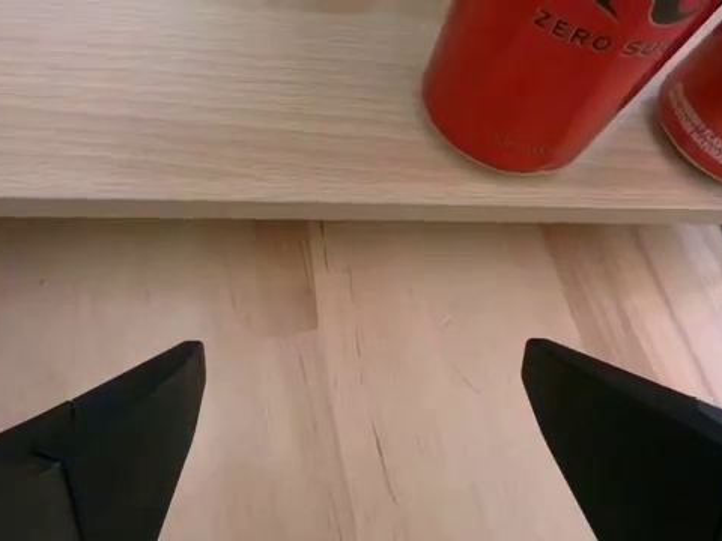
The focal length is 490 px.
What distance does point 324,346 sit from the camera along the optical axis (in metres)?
0.187

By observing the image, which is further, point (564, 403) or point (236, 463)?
point (236, 463)

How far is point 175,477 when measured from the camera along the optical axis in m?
0.088

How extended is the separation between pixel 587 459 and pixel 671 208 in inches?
5.74

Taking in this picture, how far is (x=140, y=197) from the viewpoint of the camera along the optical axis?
0.498 feet

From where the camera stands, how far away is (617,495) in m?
0.081

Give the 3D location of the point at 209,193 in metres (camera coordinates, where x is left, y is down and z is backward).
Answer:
(0.050, -0.025, -0.158)

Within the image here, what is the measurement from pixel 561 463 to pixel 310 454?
0.097 m

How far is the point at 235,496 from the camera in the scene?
0.521ft

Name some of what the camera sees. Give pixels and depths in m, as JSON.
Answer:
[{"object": "shelf", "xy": [149, 90], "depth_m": 0.169}]

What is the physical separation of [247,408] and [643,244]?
0.653 feet

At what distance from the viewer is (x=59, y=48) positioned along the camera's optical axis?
0.554 feet

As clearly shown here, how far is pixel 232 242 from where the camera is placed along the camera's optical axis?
198 mm

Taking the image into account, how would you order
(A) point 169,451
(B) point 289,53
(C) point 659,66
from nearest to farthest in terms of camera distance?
(A) point 169,451 → (C) point 659,66 → (B) point 289,53

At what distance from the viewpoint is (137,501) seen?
0.074 meters

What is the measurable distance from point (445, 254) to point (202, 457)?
0.128 m

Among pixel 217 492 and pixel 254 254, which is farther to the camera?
pixel 254 254

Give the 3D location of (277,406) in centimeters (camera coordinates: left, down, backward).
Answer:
(3.0, 4.9, -17.4)
